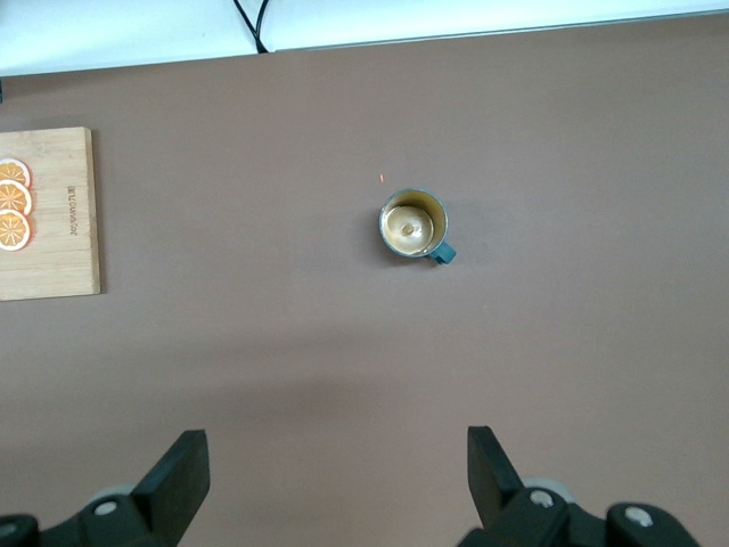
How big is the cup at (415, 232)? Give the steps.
Real size ≈ 9.4 cm
Edge pixels: (405, 189), (421, 256)
Size in pixels = √((421 - 405)² + (256 - 189)²) = 69 px
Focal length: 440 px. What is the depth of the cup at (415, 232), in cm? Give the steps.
Distance from the camera = focal length × real size / size in pixels = 440 × 9.4 / 69 = 59.9 cm
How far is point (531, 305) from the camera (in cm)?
60.8
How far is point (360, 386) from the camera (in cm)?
61.3
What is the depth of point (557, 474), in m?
0.60
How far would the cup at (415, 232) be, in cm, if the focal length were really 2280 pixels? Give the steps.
Distance from the camera = focal length × real size / size in pixels = 2280 × 9.4 / 69 = 310.6 cm
